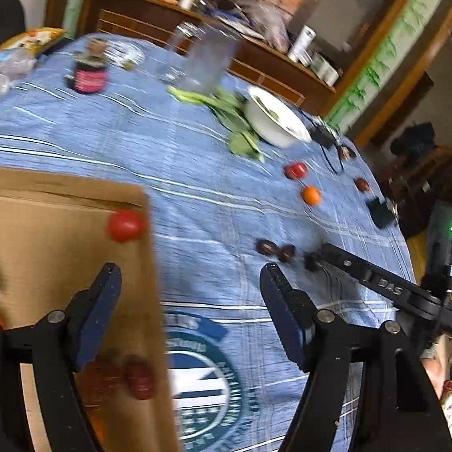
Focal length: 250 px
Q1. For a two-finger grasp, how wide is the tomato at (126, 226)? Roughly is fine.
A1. approximately 3 cm

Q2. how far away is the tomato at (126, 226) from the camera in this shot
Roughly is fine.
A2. approximately 21 cm

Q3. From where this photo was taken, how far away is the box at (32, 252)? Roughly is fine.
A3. approximately 18 cm

